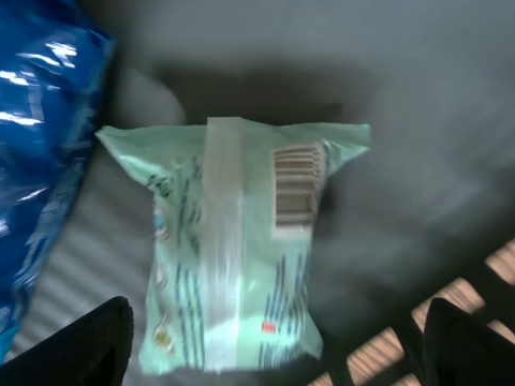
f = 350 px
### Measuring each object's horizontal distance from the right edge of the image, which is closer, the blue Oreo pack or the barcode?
the barcode

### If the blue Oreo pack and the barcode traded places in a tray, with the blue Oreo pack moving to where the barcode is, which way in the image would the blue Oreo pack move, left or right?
right

